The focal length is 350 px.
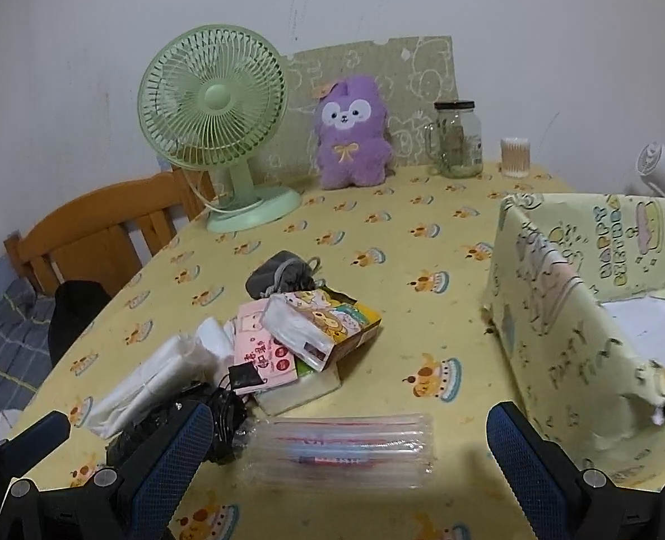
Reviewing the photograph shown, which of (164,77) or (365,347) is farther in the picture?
(164,77)

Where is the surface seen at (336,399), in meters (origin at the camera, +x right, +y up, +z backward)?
(0.002, -0.081, -0.208)

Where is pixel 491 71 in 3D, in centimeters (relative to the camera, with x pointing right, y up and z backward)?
(30.9, 41.2, -56.2)

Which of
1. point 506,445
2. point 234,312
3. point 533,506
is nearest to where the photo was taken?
point 533,506

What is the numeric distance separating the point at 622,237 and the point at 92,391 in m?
0.461

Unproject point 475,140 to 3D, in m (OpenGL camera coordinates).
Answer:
(0.244, 0.232, -0.536)

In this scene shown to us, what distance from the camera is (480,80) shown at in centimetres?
57.6

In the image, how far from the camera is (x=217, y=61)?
0.388 m

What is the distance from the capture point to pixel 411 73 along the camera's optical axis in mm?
594

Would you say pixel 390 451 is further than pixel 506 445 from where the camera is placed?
Yes

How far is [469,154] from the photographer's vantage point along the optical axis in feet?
1.797

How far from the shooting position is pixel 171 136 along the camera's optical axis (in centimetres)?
41.1

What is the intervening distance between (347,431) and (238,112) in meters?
0.419

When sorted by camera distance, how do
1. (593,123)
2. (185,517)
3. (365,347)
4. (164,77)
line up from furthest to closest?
1. (593,123)
2. (164,77)
3. (365,347)
4. (185,517)

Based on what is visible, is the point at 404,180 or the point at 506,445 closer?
the point at 506,445

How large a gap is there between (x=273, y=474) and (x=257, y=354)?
7.6 cm

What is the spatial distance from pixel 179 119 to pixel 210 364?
0.352 meters

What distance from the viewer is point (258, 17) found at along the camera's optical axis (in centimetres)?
55.8

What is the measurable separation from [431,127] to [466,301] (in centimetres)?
41.3

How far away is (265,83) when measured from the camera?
17.03 inches

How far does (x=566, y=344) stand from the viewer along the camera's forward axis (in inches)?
4.20

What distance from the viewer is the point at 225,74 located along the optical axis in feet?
1.302

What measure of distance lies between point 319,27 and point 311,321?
637 millimetres
